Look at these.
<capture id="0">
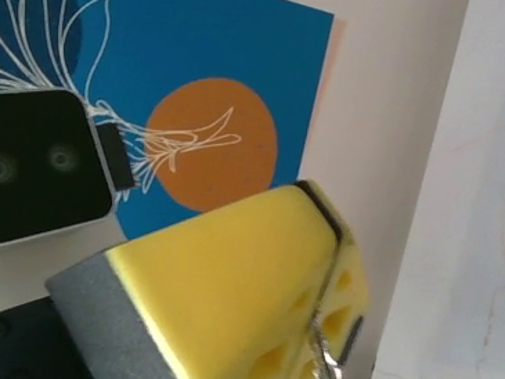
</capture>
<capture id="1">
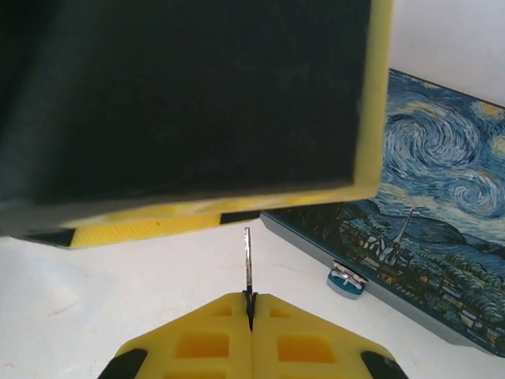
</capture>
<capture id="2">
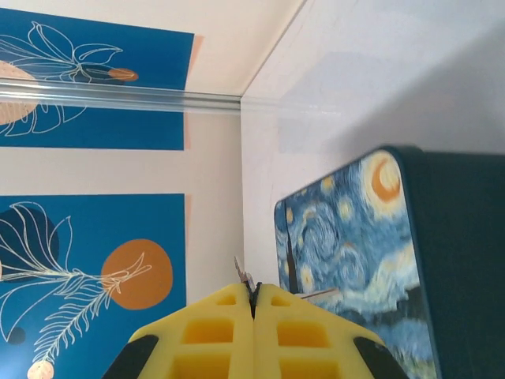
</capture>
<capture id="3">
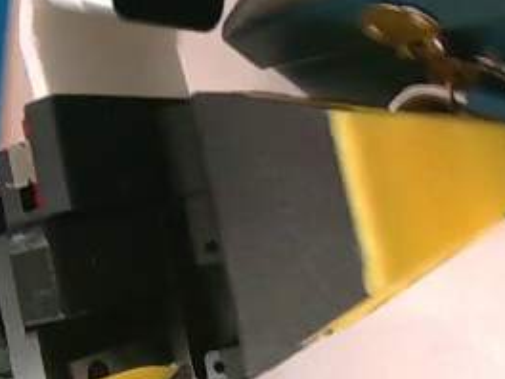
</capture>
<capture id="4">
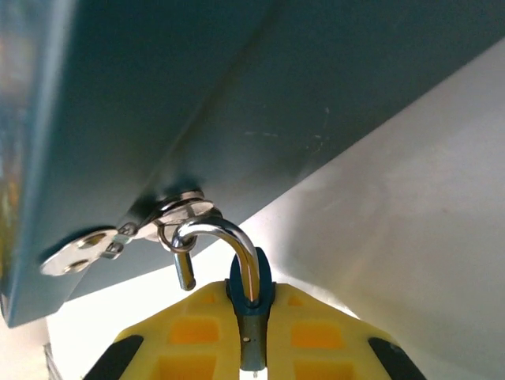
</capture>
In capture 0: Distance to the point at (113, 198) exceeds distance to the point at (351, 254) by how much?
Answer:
It's 3.0 in deeper.
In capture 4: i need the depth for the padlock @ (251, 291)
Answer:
It's roughly 3.0 in from the lens.
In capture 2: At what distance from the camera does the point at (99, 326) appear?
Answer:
Roughly 27.2 in from the viewpoint.
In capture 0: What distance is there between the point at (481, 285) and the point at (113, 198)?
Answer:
Roughly 14.8 in.
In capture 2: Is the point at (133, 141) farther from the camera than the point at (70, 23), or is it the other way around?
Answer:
The point at (133, 141), I'd say.
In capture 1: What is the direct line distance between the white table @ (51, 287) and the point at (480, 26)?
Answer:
approx 18.1 in
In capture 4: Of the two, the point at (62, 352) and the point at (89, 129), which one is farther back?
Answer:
The point at (62, 352) lies farther out.
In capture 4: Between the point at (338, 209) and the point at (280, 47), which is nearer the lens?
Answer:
Looks like the point at (280, 47).
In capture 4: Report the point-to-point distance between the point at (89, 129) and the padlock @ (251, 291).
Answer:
Close to 2.0 in.
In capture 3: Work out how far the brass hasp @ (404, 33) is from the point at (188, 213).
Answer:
It's about 2.4 in.
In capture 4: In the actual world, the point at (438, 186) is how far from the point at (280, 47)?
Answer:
About 2.0 in, straight-line.
